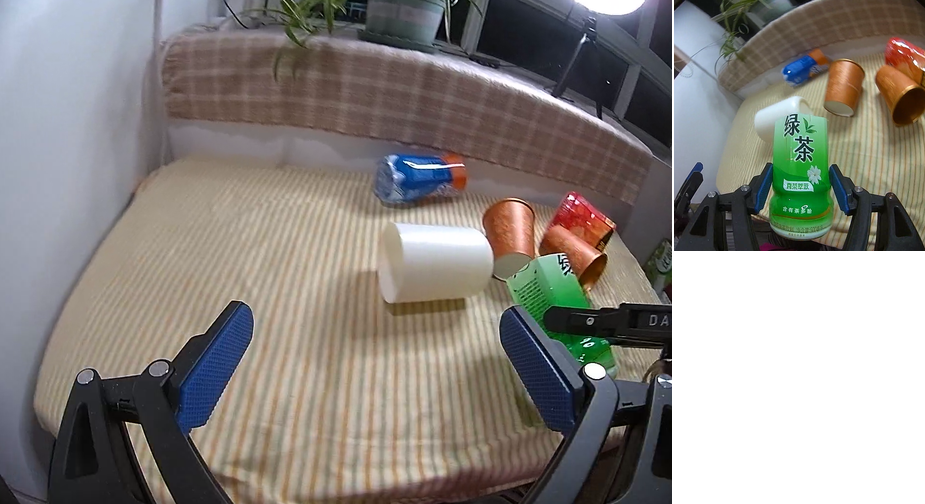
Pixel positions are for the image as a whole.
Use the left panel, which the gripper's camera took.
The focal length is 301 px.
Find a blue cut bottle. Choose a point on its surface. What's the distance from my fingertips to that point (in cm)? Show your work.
Where the fingertips would meet: at (371, 300), depth ≈ 13.1 cm
Blue cut bottle: at (418, 178), depth ≈ 38.4 cm
Forward = object depth - fingertip depth = 38.4 - 13.1 = 25.3 cm
Right of the fingertips ≈ 5.9 cm
Down from the fingertips ≈ -9.1 cm
Distance = sqrt(forward^2 + right^2 + down^2) = sqrt(25.3^2 + 5.9^2 + (-9.1)^2) = 27.5 cm
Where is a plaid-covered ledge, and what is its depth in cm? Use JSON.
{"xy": [371, 92], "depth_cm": 39.1}
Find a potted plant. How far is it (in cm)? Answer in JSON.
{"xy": [401, 10], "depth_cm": 39.6}
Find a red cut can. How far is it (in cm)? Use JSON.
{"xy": [582, 220], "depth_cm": 35.7}
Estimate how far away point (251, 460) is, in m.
0.14
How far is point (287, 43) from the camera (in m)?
0.34
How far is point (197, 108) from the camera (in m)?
0.39
